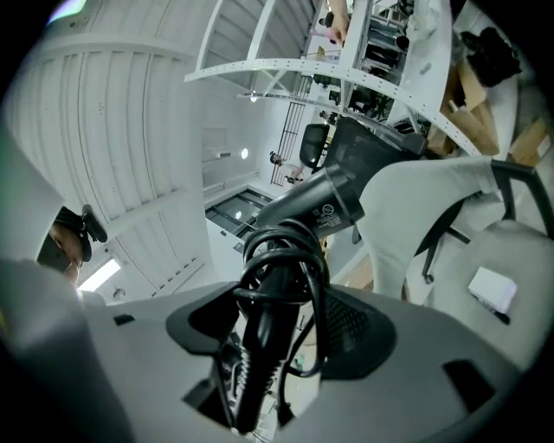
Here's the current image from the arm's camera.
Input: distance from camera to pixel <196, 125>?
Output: I'd say 136.9 cm.
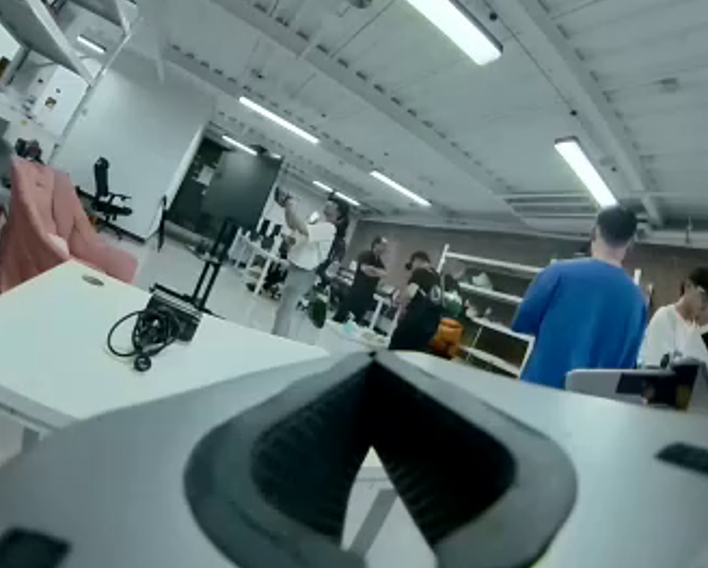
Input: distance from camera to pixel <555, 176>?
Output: I'd say 322.0 cm.
